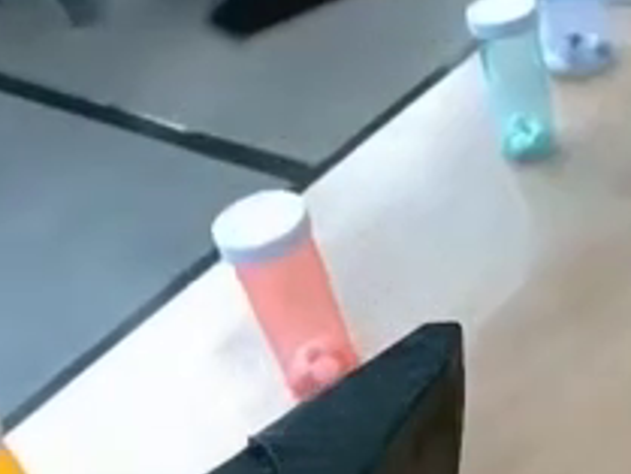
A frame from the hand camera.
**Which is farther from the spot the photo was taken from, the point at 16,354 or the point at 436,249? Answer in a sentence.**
Between the point at 16,354 and the point at 436,249, the object deeper in the scene is the point at 16,354.

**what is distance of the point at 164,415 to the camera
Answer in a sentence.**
In this image, the depth of the point at 164,415 is roughly 33.5 centimetres.

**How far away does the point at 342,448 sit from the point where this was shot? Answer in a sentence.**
In camera coordinates, the point at 342,448 has a depth of 7.7 centimetres.

